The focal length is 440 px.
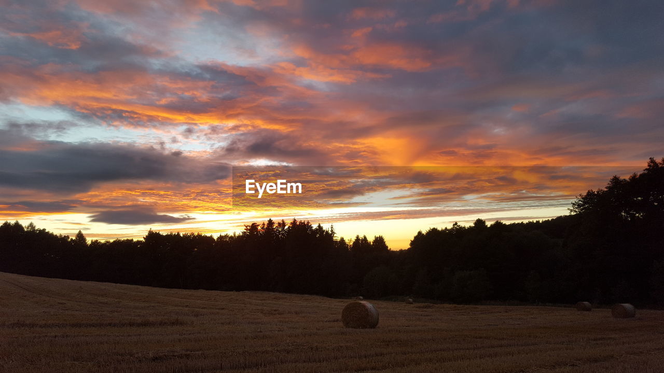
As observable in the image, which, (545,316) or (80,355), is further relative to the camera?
(545,316)

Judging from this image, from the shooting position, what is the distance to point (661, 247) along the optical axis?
36375 millimetres

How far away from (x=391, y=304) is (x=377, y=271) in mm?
40443

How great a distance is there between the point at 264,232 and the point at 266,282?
878cm

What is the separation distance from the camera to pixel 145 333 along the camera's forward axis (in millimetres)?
14250

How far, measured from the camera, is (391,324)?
19500 mm

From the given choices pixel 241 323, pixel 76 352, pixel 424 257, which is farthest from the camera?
pixel 424 257

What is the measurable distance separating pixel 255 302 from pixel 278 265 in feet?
117

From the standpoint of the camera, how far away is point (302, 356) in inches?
409

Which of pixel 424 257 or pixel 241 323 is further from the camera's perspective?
pixel 424 257

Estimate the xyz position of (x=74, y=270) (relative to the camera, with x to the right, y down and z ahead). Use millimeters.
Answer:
(-46617, 15163, 78938)

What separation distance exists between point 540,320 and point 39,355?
70.1 ft

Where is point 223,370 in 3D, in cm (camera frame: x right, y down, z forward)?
(-220, 374, 886)

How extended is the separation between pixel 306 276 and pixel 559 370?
56425 mm

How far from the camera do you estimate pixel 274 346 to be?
460 inches

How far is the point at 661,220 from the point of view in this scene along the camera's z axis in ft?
119

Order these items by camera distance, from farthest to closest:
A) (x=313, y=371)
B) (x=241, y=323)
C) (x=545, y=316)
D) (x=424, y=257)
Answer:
(x=424, y=257)
(x=545, y=316)
(x=241, y=323)
(x=313, y=371)

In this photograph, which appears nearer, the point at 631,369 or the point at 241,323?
the point at 631,369

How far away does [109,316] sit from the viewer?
1878cm

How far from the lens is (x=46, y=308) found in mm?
21828

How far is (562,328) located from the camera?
1800 cm

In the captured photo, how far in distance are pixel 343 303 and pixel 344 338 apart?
2081cm

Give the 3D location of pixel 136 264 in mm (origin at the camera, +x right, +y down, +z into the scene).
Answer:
(-34461, 13739, 76750)
